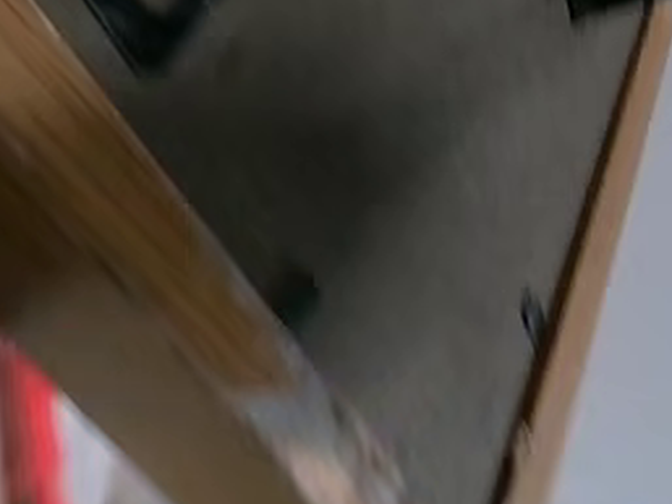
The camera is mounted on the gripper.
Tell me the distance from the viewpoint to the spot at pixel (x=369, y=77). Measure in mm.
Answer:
131 mm from the camera.
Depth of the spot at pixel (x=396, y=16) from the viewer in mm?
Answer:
Maybe 140 mm.
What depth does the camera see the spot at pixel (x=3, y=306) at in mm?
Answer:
Roughly 84 mm from the viewpoint.
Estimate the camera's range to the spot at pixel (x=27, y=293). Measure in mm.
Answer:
Roughly 82 mm from the viewpoint.
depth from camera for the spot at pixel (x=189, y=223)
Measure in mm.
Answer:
Estimated at 88 mm.
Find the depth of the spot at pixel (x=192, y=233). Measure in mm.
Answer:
Around 88 mm.
